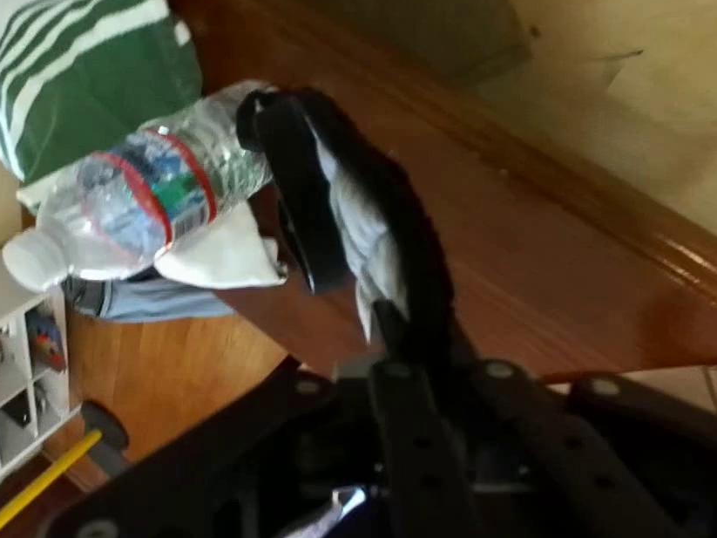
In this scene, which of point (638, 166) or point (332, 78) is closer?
point (332, 78)

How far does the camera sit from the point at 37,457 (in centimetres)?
422.9

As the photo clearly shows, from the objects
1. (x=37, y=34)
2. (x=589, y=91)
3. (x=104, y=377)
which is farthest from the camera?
(x=104, y=377)

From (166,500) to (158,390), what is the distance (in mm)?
3257

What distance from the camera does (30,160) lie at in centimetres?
41.7

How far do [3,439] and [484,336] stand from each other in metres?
3.790

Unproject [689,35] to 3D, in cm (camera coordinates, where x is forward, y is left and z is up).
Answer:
(43.1, -20.8, 14.8)

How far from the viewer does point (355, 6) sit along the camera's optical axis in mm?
521

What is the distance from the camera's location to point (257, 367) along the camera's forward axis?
8.408 feet

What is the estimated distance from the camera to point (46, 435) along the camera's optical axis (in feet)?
12.329

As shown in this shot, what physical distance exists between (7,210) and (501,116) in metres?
2.938

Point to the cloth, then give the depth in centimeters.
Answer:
(370,233), 16.7 centimeters

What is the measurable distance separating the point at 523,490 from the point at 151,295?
101.0cm

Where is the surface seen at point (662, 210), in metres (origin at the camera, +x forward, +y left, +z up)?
(0.366, -0.163, 0.031)

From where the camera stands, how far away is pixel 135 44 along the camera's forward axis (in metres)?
0.411

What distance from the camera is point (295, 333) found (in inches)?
20.89

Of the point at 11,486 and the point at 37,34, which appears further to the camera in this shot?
the point at 11,486

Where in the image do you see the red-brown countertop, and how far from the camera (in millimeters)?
[497,267], 406 millimeters

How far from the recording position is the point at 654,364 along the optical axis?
38.6cm
